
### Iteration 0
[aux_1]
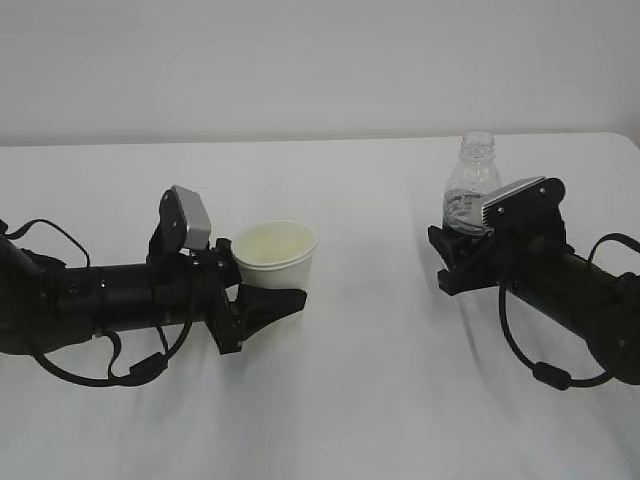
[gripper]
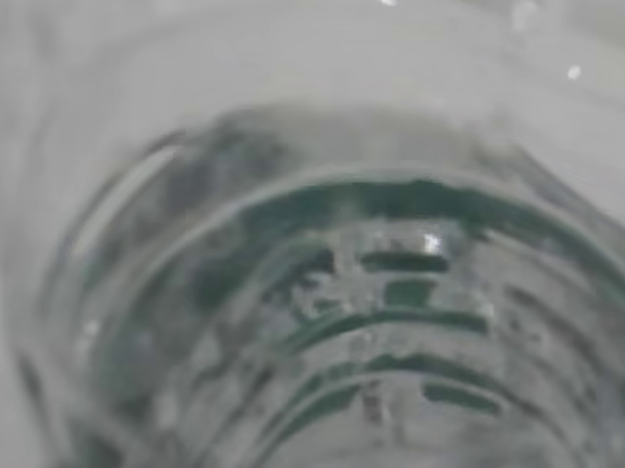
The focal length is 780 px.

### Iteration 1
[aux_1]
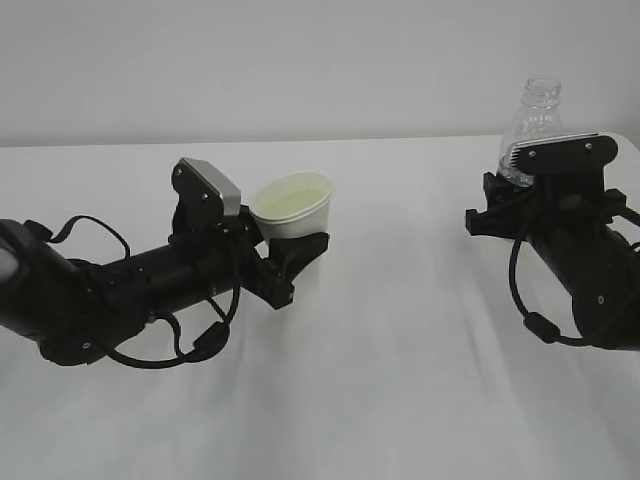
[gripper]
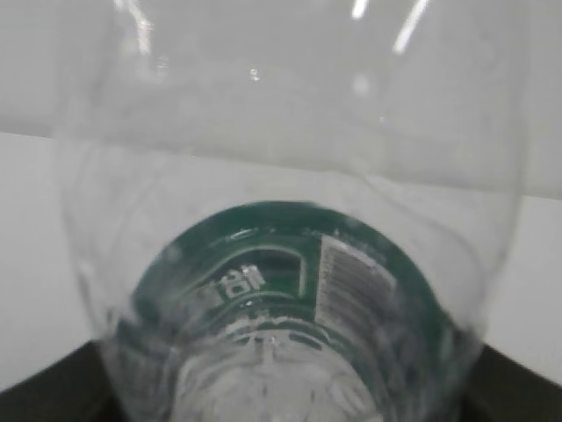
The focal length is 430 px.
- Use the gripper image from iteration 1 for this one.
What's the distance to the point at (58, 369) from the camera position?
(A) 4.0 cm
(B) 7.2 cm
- B
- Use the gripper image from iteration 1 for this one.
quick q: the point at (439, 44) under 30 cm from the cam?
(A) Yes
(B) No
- B
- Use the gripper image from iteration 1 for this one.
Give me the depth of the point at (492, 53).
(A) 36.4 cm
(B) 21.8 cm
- A
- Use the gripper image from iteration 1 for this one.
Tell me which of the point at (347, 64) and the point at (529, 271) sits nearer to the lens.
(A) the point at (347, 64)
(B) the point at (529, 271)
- B
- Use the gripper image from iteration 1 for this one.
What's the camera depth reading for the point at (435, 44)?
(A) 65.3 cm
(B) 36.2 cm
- B
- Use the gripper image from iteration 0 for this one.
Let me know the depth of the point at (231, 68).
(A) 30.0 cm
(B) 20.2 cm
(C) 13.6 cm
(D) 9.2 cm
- A
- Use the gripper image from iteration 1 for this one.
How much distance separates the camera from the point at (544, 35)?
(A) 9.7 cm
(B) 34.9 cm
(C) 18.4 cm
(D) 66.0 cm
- B
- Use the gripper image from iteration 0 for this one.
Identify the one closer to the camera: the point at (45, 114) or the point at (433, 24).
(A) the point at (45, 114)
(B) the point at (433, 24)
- A
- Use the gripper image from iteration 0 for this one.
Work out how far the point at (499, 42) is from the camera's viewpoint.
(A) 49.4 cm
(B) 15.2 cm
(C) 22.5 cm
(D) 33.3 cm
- D
